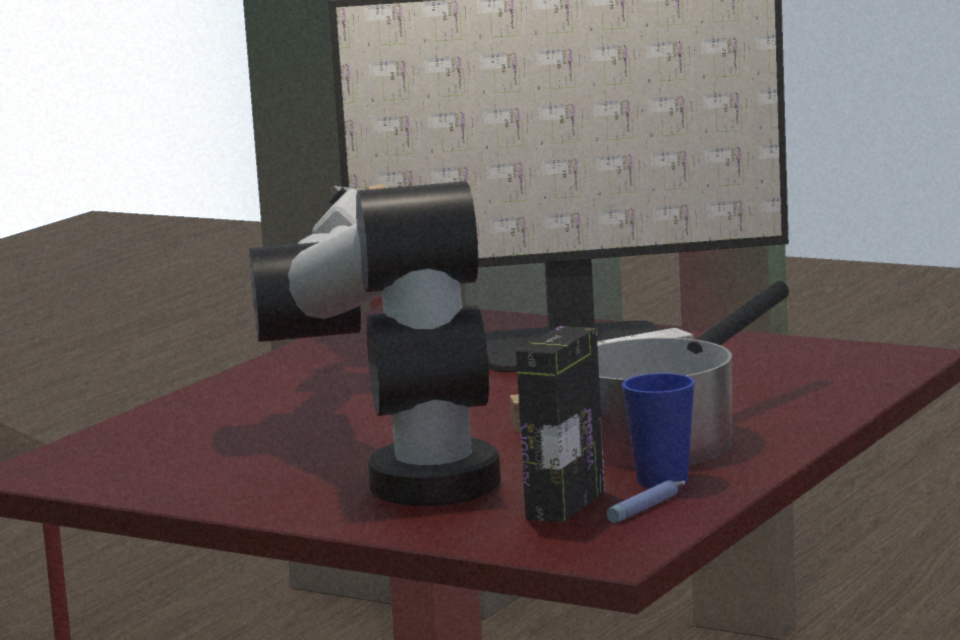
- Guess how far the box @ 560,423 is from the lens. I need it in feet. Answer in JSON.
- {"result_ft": 7.6}
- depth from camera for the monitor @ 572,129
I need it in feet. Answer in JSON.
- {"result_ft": 9.6}
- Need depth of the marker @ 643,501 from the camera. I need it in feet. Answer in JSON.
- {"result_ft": 7.7}
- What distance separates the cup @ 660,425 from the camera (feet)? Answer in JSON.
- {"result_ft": 7.9}
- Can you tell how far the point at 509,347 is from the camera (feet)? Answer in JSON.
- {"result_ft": 9.8}
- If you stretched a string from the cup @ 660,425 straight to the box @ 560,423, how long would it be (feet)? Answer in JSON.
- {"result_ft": 0.4}
